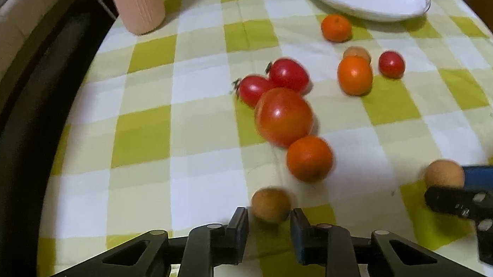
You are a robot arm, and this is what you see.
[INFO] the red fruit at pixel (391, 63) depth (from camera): 22.6 cm
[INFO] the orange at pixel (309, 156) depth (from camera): 16.9 cm
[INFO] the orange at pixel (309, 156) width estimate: 3.1 cm
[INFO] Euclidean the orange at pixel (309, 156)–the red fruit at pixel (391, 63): 14.1 cm
